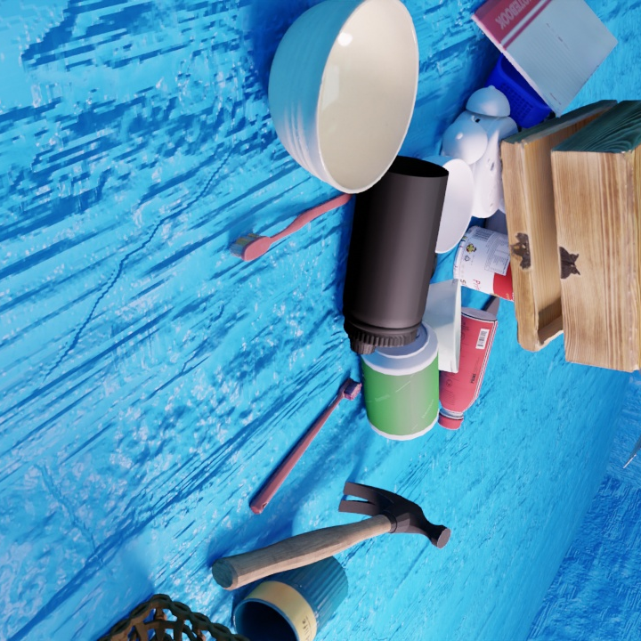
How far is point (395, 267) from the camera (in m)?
0.780
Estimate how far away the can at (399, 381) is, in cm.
94.5
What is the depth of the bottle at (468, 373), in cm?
119.0
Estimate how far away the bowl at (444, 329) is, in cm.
100.6
